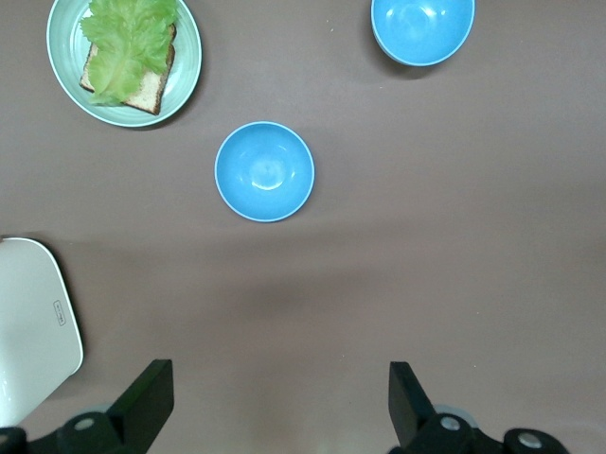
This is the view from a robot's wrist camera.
<question>Can you tell if the surface at (419, 289) is more than 80 cm away from the camera?
[A] No
[B] Yes</question>
<answer>A</answer>
<question>Range to the surface at (38, 39)?
[A] 87.8 cm
[B] 49.9 cm</question>
<answer>B</answer>
<question>Looking at this photo, what's the depth of the surface at (176, 337)?
[A] 30.3 cm
[B] 59.2 cm
[C] 226.1 cm
[D] 115.7 cm</question>
<answer>B</answer>
<question>How far is the surface at (419, 289) away from the surface at (176, 337)?
[A] 40.1 cm
[B] 21.9 cm</question>
<answer>A</answer>
<question>Calculate the distance from the surface at (543, 305) to the surface at (523, 175).
[A] 22.4 cm
[B] 11.0 cm
[C] 45.9 cm
[D] 93.8 cm</question>
<answer>A</answer>
<question>depth of the surface at (559, 376)
[A] 63.3 cm
[B] 33.2 cm</question>
<answer>A</answer>
